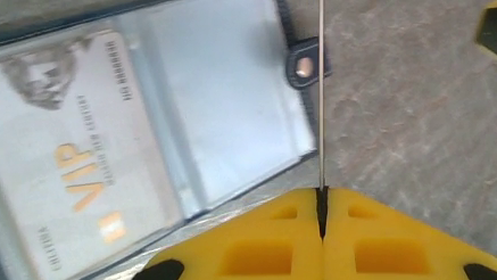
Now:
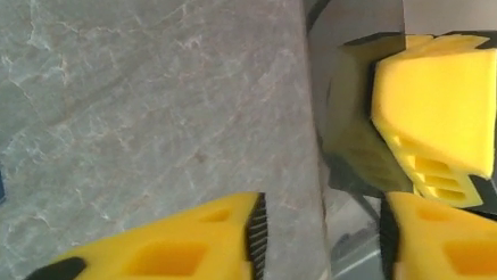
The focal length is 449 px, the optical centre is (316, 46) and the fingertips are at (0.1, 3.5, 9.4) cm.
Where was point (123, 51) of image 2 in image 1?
out of view
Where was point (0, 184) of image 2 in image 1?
[327, 58]
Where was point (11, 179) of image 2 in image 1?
[332, 59]
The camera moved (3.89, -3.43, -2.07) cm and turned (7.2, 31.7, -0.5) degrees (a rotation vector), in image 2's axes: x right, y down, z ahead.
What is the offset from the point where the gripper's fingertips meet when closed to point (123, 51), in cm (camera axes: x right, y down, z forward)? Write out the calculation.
Match in image 1: out of view, so can't triangulate
Depth ~ 31.7 cm
Right of the camera = (x - centre x) * depth / focal length = (123 - 316) * 31.7 / 449 = -13.6 cm
Down from the camera = (y - centre y) * depth / focal length = (51 - 46) * 31.7 / 449 = 0.4 cm
From the fingertips = (right, down, depth) - fingertips = (-13.6, 0.4, 31.7) - (0.1, 3.5, 9.4) = (-13.7, -3.1, 22.3) cm
If I closed now, would that point be between the fingertips? no
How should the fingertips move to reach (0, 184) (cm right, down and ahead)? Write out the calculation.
Match in image 1: (327, 58)
Lens distortion: small
With the camera's turn undone = (327, 58) rotated by (-7.2, -31.7, 0.5) degrees = (51, 122)
Disparity in y = 122 - 184 = -62 px
Pixels from centre = 122 - 46 = 76 px
Depth = (focal length * move down - pixels from centre * move ahead) / disparity = (449 * (-3.43) - 76 * (-2.07)) / (-62) = (-1540.07 - (-157.32)) / (-62) = -1382.75 / (-62) = 22.3 cm
Right of the camera ~ -15.9 cm
Down from the camera ~ 7.0 cm
From the fingertips = (right, down, depth) - fingertips = (-15.9, 7.0, 22.3) - (0.1, 3.5, 9.4) = (-16.0, 3.5, 12.9) cm
If I closed now, would that point be between the fingertips? no
